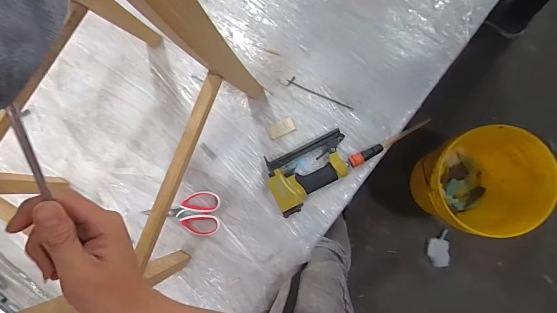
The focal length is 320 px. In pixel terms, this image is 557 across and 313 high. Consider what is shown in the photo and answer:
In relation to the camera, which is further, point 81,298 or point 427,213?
point 427,213

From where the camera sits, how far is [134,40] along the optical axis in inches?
31.28

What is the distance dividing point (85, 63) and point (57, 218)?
703 mm

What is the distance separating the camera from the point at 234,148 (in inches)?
29.38

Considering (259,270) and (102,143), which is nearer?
(259,270)

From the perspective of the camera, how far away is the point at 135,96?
0.776 m

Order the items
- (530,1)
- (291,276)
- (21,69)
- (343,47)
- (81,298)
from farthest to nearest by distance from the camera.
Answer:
(530,1)
(343,47)
(291,276)
(81,298)
(21,69)

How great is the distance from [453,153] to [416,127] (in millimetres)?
592

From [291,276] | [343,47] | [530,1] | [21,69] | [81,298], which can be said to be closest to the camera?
[21,69]

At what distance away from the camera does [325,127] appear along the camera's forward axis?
0.735m

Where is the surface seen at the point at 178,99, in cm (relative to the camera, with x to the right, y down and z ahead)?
(-23.9, -13.4, 77.3)

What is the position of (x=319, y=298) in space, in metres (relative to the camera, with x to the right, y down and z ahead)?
(0.075, 0.262, 0.583)

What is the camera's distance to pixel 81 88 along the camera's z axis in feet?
2.630

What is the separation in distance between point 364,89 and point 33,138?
809 millimetres

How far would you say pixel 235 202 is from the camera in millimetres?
737

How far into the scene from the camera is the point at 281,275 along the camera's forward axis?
2.281 ft

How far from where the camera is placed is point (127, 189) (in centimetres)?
75.2

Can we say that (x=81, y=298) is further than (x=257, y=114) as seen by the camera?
No

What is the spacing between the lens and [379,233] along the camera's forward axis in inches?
52.55

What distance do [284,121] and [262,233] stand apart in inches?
10.30

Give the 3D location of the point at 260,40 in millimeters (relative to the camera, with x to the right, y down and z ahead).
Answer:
(-43, -269, 770)

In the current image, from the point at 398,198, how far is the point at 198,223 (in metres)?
0.854

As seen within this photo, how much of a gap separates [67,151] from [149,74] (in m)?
0.274
